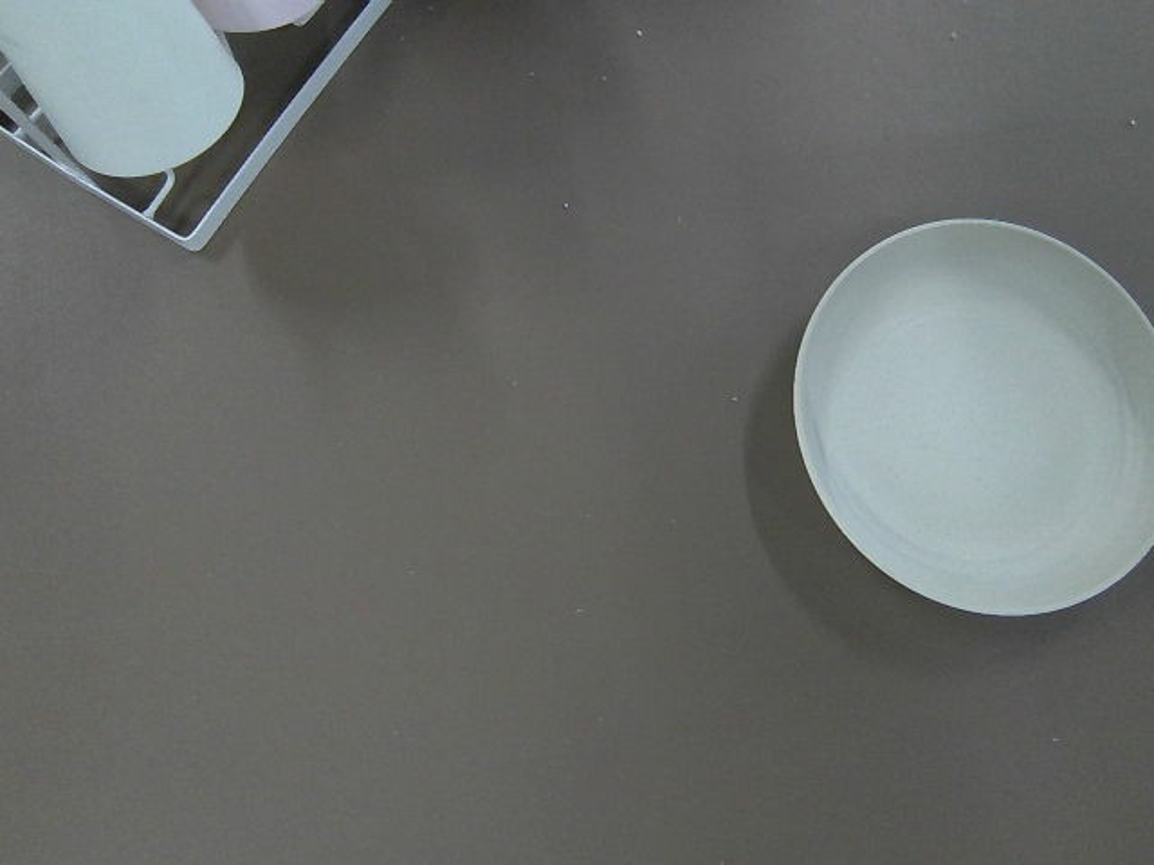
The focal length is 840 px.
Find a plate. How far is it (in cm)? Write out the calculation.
Location: (976, 377)
Opposite edges: (973, 220), (973, 610)
Span in pixels = 610 - 220 = 390 px
Real span: about 19.7 cm
Depth = focal length * real span / span in pixels = 840 * 19.7 / 390 = 42.4 cm
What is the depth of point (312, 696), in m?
0.39
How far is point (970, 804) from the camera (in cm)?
40.2
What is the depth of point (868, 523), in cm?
41.9
